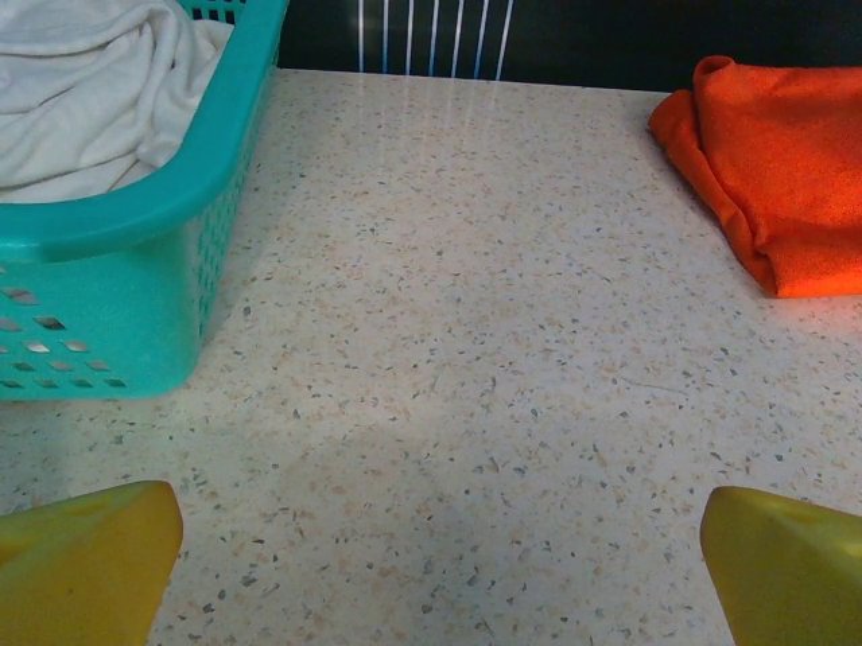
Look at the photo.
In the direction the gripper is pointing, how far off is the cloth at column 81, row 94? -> 20.2cm forward.
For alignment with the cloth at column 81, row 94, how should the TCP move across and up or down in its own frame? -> The gripper should go 17.3cm to the left and 5.7cm up.
